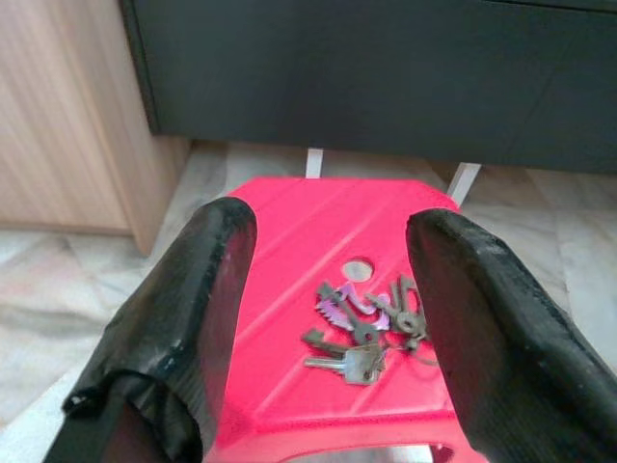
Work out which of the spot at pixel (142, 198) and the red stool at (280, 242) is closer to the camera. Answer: It's the red stool at (280, 242).
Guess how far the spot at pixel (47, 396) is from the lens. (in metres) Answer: The camera is 0.658m from the spot at pixel (47, 396).
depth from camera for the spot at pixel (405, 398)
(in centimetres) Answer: About 27.5cm.
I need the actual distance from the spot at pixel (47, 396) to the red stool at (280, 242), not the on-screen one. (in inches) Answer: Best guess: 22.5in.
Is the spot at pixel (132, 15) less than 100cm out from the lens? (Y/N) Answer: Y
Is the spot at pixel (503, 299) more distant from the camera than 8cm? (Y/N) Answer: N
